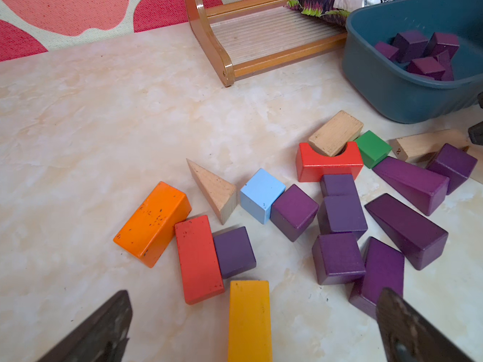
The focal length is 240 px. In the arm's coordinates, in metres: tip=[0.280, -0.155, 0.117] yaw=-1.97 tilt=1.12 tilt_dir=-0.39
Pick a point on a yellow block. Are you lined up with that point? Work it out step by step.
Yellow block: at (250, 326)
Going straight down, the gripper lands at: (252, 325)
Error right in the picture ≈ -0.002 m
Error up in the picture ≈ 0.000 m
Picture right, in the arm's axes = (cos(yaw), sin(yaw)) = (cos(-1.97), sin(-1.97)) = (-0.389, -0.921)
Picture up, in the arm's axes = (-sin(yaw), cos(yaw)) = (0.921, -0.389)
Move = error right · picture right + error up · picture up = -0.002 · (-0.389, -0.921) + 0.000 · (0.921, -0.389) = (0.001, 0.002) m
Target = tip + move = (0.280, -0.155) + (0.001, 0.002) = (0.281, -0.153) m
Length of the move = √(0.001² + 0.002²) = 0.002 m
Lined up (within 0.02 m)? 0.002 < 0.02, so yes
